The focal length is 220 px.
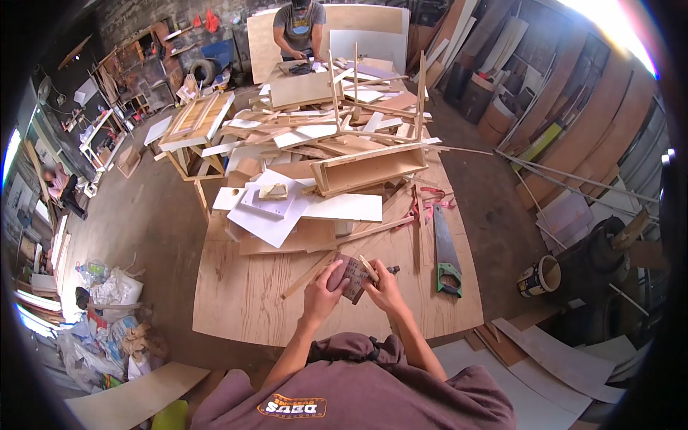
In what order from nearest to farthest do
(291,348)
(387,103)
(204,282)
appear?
1. (291,348)
2. (204,282)
3. (387,103)

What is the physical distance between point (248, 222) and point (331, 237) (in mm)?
330

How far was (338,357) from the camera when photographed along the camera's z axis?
1.468 ft

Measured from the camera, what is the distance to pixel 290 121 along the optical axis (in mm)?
1228

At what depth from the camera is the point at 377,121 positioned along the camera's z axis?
1.152 metres

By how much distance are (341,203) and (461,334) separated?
4.630 ft

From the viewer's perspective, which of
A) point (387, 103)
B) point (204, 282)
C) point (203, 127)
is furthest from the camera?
point (203, 127)

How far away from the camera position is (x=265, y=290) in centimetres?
77.8

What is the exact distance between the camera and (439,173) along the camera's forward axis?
3.571 feet

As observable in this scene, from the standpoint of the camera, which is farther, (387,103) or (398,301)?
(387,103)

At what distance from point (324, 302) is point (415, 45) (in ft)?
13.276

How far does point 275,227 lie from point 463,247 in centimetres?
79.5

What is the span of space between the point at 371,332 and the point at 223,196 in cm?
80.9

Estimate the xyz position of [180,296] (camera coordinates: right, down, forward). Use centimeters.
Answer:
(-129.4, 72.0, 130.3)

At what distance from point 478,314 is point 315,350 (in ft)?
2.216

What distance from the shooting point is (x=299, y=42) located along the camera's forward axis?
1.688 metres

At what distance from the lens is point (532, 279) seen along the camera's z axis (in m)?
1.263

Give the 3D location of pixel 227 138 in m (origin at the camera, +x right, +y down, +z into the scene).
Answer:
(-0.733, -0.441, 1.237)

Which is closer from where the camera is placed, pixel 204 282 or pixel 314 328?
pixel 314 328

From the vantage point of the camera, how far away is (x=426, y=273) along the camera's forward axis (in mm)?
817

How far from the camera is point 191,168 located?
199.5 cm

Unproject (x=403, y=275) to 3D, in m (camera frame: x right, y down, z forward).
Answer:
(0.245, 0.270, 0.818)
